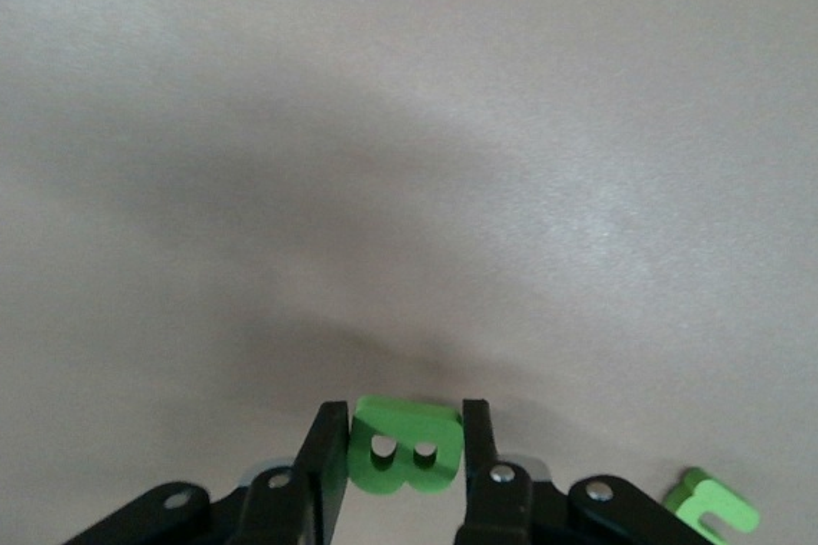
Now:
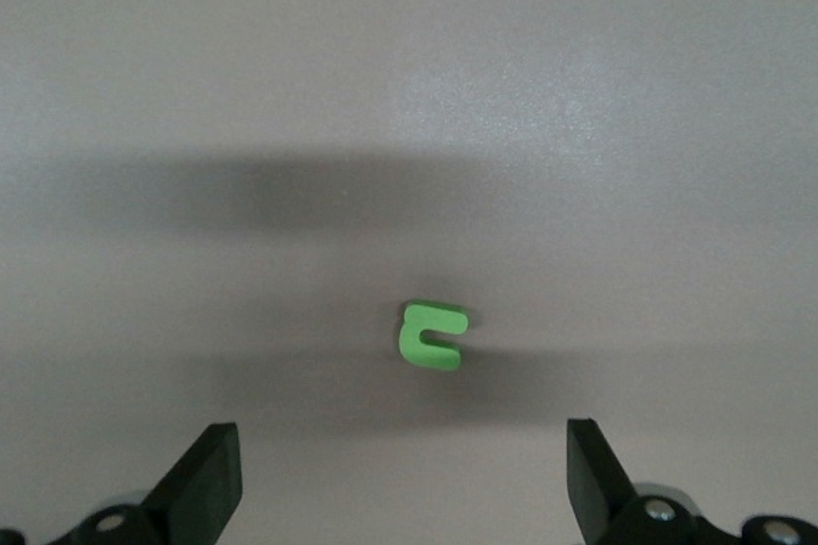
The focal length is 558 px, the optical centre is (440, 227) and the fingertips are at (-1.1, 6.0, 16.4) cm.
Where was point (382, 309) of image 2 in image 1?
[660, 464]
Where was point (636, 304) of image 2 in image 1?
out of view
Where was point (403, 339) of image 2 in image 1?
[683, 510]
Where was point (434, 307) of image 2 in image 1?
[730, 493]
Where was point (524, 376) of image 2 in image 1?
out of view
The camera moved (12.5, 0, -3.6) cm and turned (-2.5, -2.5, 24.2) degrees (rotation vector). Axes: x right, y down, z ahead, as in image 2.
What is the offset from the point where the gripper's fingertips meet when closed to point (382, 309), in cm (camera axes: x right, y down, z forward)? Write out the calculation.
In image 1: (660, 464)
Lens distortion: small
With the camera's turn undone = (660, 464) rotated by (2.5, 2.5, -24.2) degrees = (759, 325)
Disparity in x = 759 - 382 = 377 px
Pixels from centre = 759 - 440 = 319 px
Depth = (focal length · move right - pixels from centre · move ahead) / disparity = (558 · 12.5 - 319 · (-3.6)) / 377 = (6975 - (-1148.4)) / 377 = 8123.4 / 377 = 21.5 cm
Right of the camera = (x - centre x) · depth / focal length = (382 - 440) · 21.5 / 558 = -2.2 cm
Down from the camera = (y - centre y) · depth / focal length = (309 - 227) · 21.5 / 558 = 3.2 cm
Offset = (right, down, depth) - fingertips = (-2.2, 3.2, 21.5) - (-1.1, 6.0, 16.4) = (-1.1, -2.8, 5.1) cm
Is that point where the fingertips would close? no
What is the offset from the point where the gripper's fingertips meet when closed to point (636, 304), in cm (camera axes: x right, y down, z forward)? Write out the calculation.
In image 1: out of view, so can't triangulate
Depth by eye ≈ 21.4 cm
Right of the camera = (x - centre x) · depth / focal length = (636 - 440) · 21.4 / 558 = 7.5 cm
Down from the camera = (y - centre y) · depth / focal length = (304 - 227) · 21.4 / 558 = 3.0 cm
Offset = (right, down, depth) - fingertips = (7.5, 3.0, 21.4) - (-1.1, 6.0, 16.4) = (8.6, -3.0, 5.0) cm
Is that point where the fingertips would close? no
